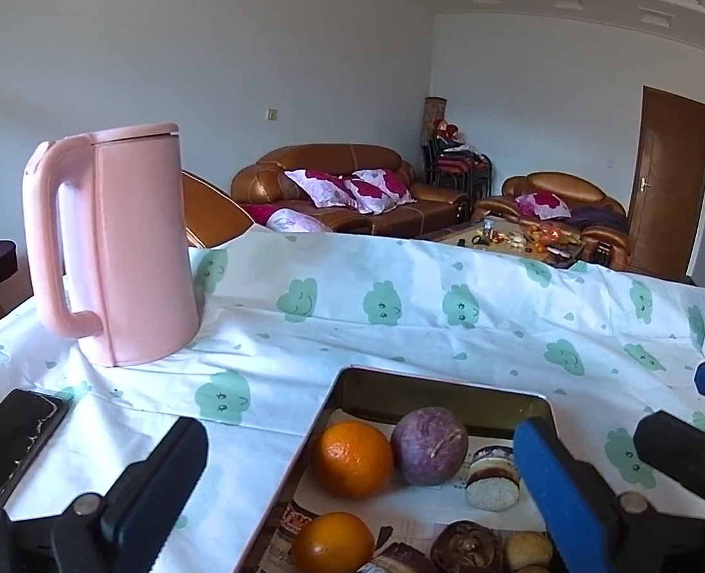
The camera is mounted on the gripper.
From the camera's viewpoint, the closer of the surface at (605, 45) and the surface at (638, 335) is the surface at (638, 335).
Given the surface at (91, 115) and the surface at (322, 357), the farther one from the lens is the surface at (91, 115).
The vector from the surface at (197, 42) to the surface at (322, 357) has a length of 8.7 ft.
